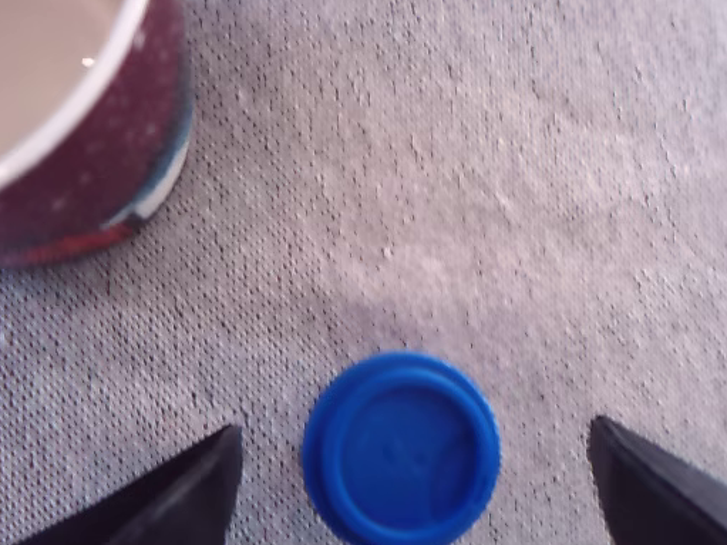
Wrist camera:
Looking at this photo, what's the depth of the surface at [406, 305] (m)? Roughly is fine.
about 0.16 meters
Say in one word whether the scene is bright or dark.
Bright
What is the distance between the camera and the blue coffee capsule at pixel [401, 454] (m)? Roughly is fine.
about 0.11 meters
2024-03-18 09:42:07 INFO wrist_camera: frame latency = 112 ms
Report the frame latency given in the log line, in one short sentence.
The frame latency is 112 ms.
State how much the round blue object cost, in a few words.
Can't tell from the photo.
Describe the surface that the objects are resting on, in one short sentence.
The objects are on a light greyish woven fabric.
